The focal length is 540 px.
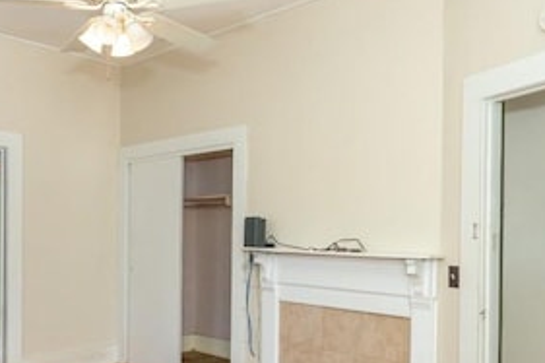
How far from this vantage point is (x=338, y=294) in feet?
12.3

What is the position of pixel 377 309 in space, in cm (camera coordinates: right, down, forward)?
(67, 85, 354)

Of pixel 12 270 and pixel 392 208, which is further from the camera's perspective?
pixel 12 270

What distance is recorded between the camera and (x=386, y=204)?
361 cm

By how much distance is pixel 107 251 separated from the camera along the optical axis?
538cm

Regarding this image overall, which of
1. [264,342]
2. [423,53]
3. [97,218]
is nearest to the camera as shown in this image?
[423,53]

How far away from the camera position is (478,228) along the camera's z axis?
10.1 ft

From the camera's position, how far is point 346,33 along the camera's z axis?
392cm

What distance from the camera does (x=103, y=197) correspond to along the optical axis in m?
5.39

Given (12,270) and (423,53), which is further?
(12,270)

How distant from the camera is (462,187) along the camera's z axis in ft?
10.4

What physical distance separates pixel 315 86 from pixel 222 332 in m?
3.07

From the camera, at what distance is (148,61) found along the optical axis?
209 inches

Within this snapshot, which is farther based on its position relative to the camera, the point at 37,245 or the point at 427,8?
the point at 37,245

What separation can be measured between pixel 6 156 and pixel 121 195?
45.8 inches

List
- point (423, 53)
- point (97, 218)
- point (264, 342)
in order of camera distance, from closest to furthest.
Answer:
point (423, 53) → point (264, 342) → point (97, 218)

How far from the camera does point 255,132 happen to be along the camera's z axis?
14.6 feet

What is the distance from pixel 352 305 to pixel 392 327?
32 centimetres

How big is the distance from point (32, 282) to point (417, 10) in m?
3.87

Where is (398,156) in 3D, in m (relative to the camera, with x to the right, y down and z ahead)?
(0.79, -0.14, 3.58)

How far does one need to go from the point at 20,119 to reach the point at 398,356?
149 inches

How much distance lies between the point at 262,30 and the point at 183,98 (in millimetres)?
1011

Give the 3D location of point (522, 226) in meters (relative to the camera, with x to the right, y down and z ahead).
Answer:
(1.77, 0.34, 4.02)
